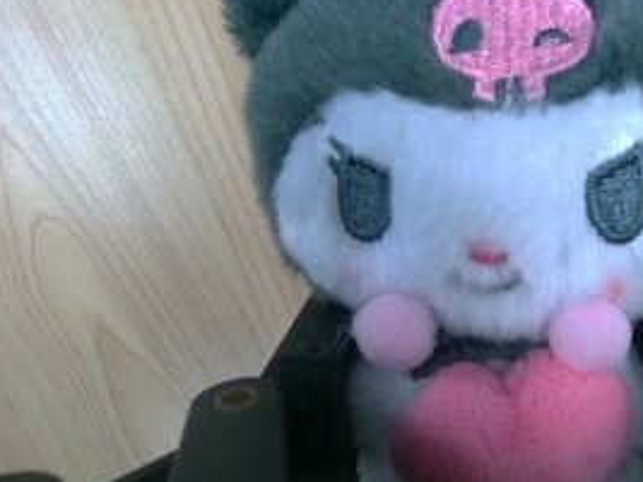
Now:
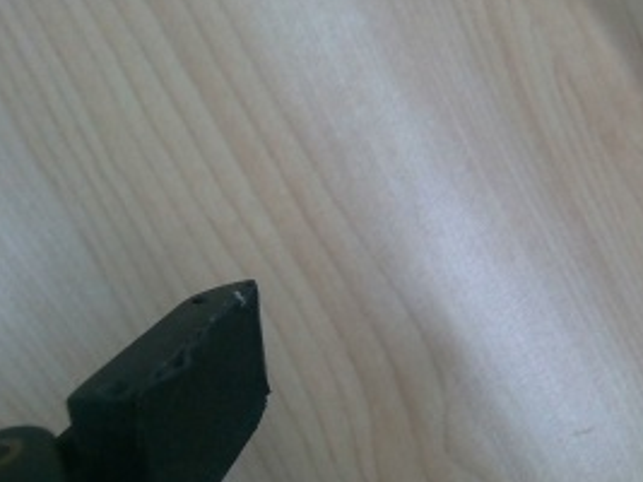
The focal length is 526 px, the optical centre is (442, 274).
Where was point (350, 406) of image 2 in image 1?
hidden
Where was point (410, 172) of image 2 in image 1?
hidden
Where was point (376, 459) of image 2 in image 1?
hidden
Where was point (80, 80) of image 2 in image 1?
[230, 61]
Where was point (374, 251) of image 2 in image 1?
hidden
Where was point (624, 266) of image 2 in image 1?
out of view
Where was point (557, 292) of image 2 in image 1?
out of view
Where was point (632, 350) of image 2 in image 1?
out of view
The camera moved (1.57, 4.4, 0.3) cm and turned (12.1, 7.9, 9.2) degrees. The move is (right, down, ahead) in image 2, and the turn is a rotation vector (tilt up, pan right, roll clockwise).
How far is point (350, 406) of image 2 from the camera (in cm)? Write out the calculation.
In image 1: hidden, so can't triangulate
Depth by eye ≈ 17.9 cm
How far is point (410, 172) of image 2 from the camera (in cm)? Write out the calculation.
In image 1: hidden, so can't triangulate
Depth by eye ≈ 19.1 cm
